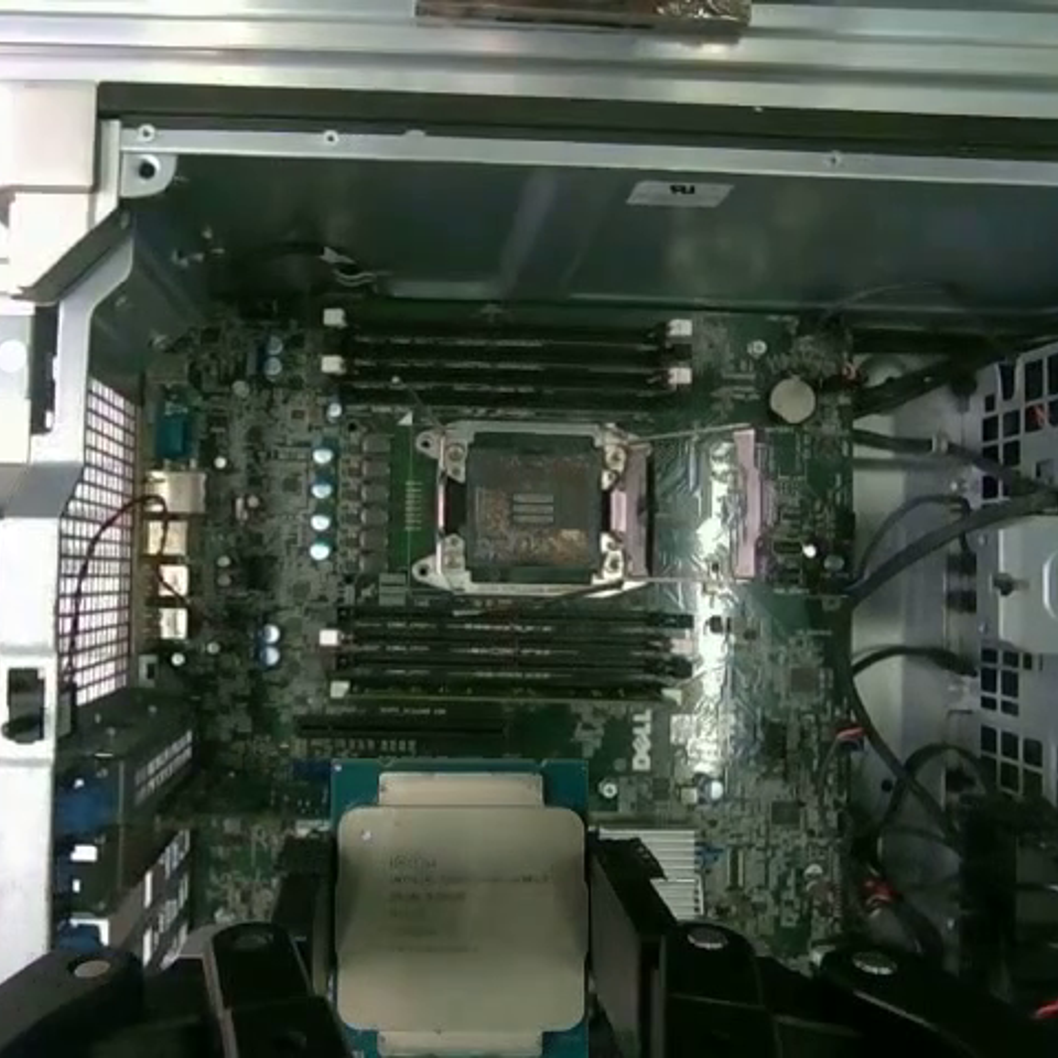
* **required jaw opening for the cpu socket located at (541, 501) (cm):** 9.0
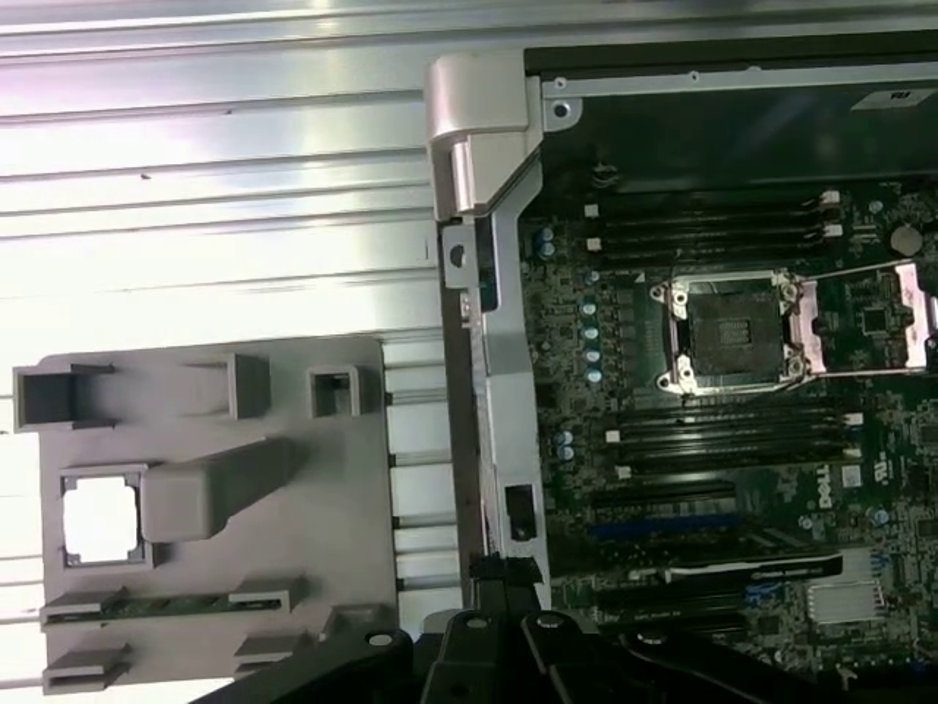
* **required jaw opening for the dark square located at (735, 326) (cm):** 5.8
